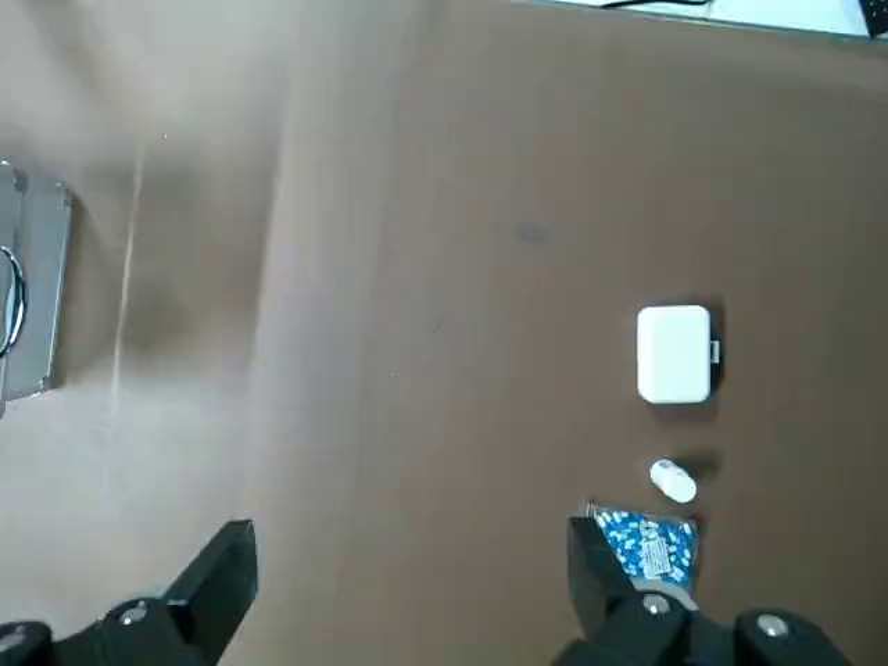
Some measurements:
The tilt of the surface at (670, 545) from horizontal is 3 degrees.
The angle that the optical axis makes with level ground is 87 degrees.
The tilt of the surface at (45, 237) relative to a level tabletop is 87 degrees.
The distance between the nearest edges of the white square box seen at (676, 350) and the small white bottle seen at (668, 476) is 7cm.
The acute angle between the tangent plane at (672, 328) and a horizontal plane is 3 degrees.
